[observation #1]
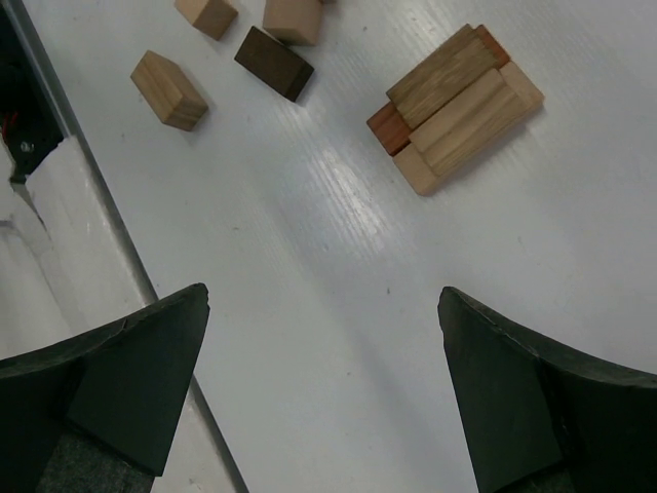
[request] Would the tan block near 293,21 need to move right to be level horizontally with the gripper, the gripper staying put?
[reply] yep
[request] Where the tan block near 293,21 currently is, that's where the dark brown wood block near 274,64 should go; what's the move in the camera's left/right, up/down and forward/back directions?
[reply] right by 1.6 cm / up by 1.9 cm / back by 2.3 cm
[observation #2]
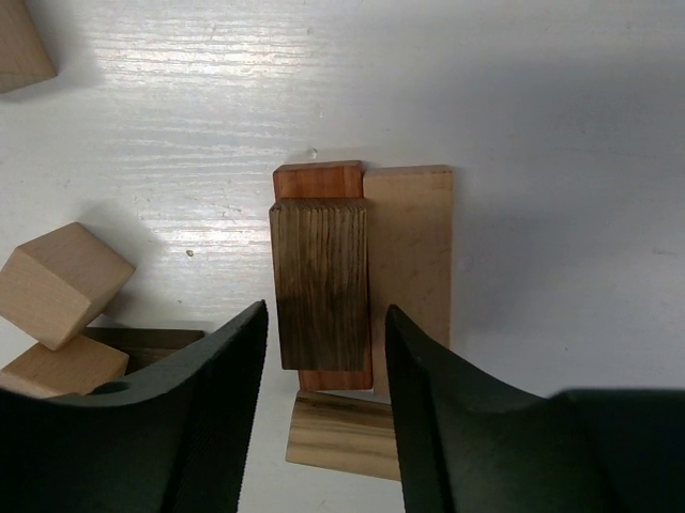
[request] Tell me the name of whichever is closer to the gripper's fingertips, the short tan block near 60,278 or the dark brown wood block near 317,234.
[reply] the dark brown wood block
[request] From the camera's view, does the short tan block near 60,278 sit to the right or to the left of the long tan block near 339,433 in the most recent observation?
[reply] left
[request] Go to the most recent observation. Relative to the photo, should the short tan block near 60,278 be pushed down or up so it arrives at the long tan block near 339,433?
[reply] down
